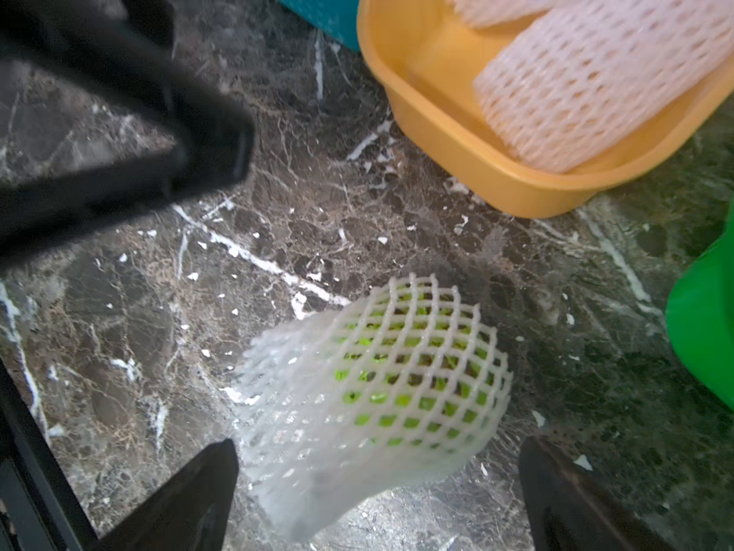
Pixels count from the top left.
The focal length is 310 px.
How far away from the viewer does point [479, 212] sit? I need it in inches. Roughly 7.7 in
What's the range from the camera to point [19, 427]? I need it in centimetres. Roughly 24.3 cm
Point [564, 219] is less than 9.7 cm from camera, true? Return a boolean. False
